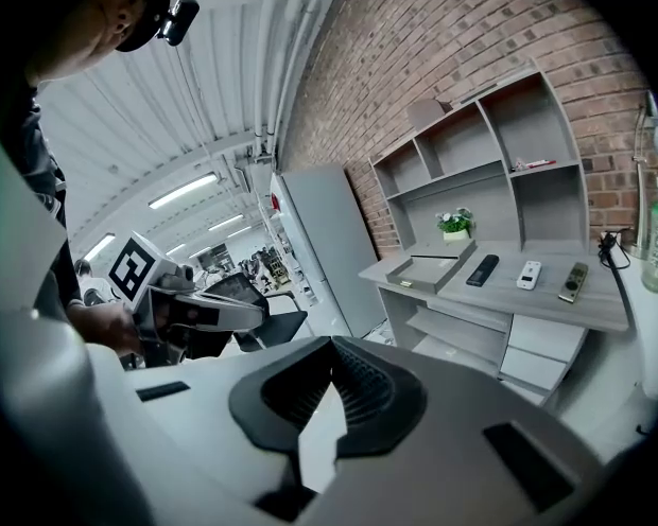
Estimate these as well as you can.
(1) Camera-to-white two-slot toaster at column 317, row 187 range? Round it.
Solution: white two-slot toaster not found
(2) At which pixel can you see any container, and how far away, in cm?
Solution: column 428, row 270, 57 centimeters
